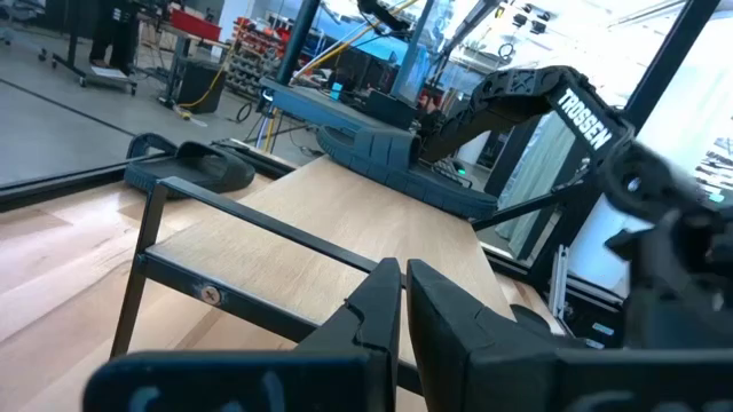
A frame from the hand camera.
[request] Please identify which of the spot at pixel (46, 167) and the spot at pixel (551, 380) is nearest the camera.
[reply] The spot at pixel (551, 380).
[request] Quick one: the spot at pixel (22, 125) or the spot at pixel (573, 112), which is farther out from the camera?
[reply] The spot at pixel (22, 125).
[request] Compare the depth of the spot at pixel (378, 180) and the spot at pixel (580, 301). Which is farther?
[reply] The spot at pixel (580, 301).
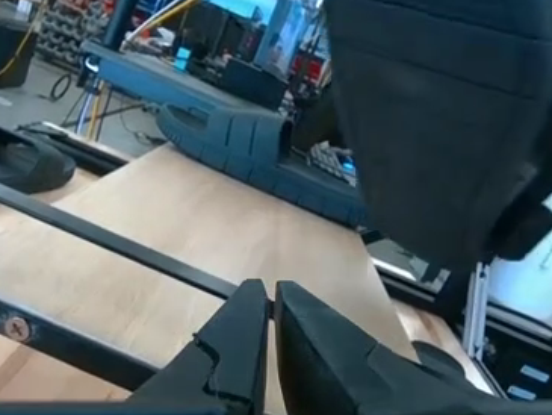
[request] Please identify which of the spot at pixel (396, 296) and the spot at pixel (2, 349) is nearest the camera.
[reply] The spot at pixel (2, 349).
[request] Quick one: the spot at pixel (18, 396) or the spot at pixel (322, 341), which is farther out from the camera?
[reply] The spot at pixel (18, 396).
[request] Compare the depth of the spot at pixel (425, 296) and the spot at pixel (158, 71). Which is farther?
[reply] The spot at pixel (158, 71).
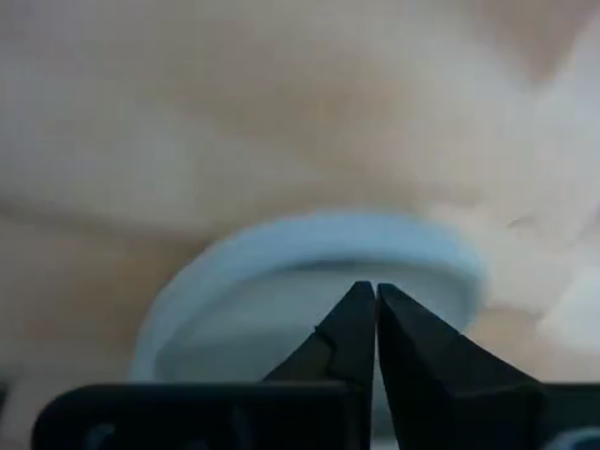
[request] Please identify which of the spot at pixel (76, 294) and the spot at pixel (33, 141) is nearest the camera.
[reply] The spot at pixel (33, 141).
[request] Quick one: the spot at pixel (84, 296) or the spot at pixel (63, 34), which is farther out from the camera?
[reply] The spot at pixel (84, 296).
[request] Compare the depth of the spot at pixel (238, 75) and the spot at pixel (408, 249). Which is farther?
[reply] The spot at pixel (408, 249).
